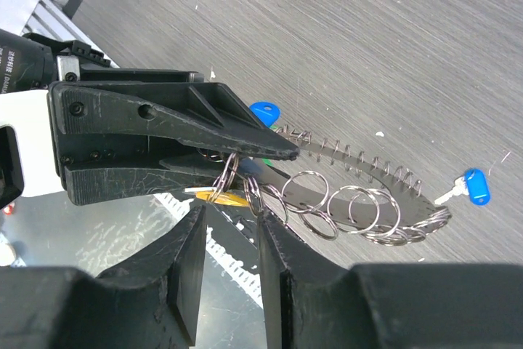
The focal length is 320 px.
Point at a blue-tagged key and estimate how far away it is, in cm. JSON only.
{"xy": [474, 176], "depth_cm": 40.9}
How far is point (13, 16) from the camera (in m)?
0.632
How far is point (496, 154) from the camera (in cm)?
40.4
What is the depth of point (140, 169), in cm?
17.3
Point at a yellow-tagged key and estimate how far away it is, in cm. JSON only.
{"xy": [224, 198], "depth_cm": 17.6}
